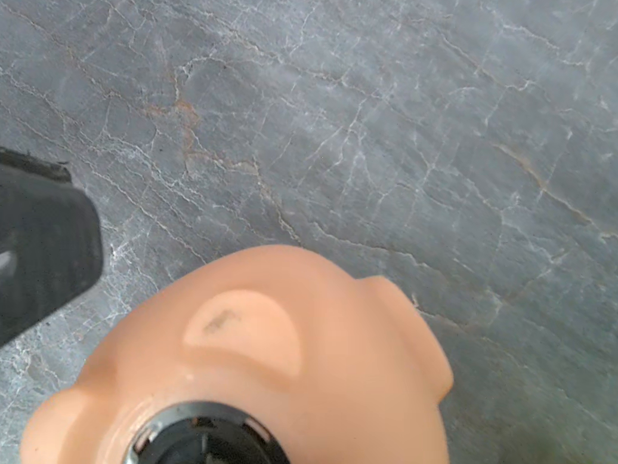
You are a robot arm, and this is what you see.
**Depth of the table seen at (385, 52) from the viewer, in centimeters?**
About 24.8 centimeters from the camera.

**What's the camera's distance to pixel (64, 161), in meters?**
I'd estimate 0.188 meters.

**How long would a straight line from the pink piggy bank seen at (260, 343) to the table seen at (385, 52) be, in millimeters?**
Roughly 201 millimeters in a straight line.

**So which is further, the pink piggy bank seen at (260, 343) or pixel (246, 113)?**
I'd go with pixel (246, 113).

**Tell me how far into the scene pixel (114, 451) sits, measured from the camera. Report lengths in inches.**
Pixel (114, 451) sits about 3.4 inches away.

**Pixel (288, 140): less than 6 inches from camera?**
no

